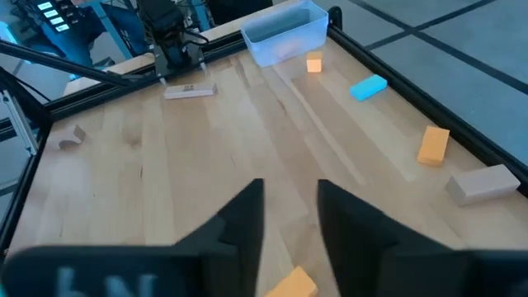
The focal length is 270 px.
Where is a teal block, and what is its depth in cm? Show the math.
Location: (373, 85)
Opposite edges: (352, 96), (384, 79)
Apparent span = sqrt((384 - 352)^2 + (96 - 79)^2) = 36 px
Physical span: about 6.6 cm
Distance = focal length * physical span / apparent span = 270 * 6.6 / 36 = 49.5 cm
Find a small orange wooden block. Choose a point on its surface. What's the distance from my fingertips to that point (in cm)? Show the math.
Where the fingertips would meet: pixel (288, 193), depth: about 10.9 cm
Small orange wooden block: pixel (314, 57), depth: about 55.9 cm
Ahead = object depth - fingertip depth = 55.9 - 10.9 = 45.0 cm
Right of the fingertips: about 9.9 cm
Down from the fingertips: about -20.7 cm
Straight-line distance = sqrt(ahead^2 + right^2 + down^2) = sqrt(45.0^2 + 9.9^2 + (-20.7)^2) = 50.5 cm
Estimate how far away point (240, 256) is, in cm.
6.7
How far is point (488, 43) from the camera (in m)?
1.72
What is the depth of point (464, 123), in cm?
38.9
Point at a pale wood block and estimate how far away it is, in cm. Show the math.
Location: (484, 184)
Opposite edges: (479, 169), (486, 199)
Apparent span = sqrt((486 - 479)^2 + (199 - 169)^2) = 31 px
Physical span: about 3.7 cm
Distance = focal length * physical span / apparent span = 270 * 3.7 / 31 = 32.2 cm
